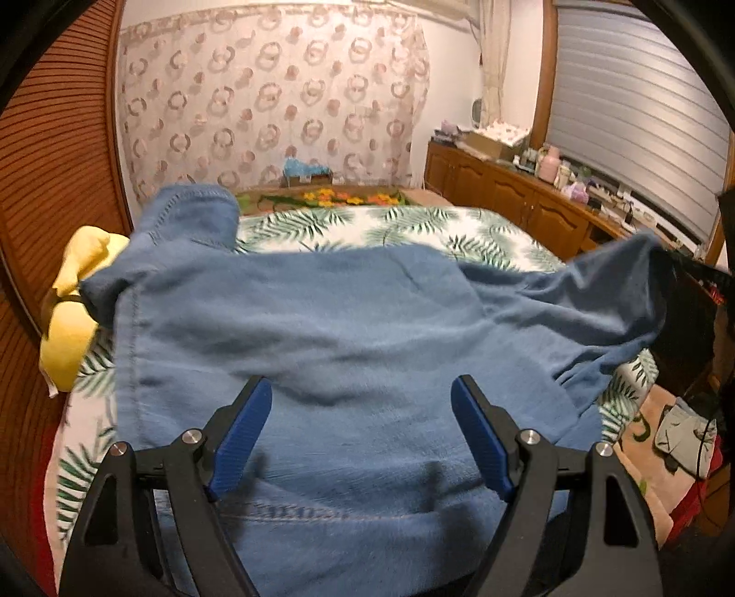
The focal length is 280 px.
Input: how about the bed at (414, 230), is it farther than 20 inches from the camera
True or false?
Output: false
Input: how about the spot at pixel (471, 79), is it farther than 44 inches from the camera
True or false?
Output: true
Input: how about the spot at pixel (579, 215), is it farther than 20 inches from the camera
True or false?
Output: true
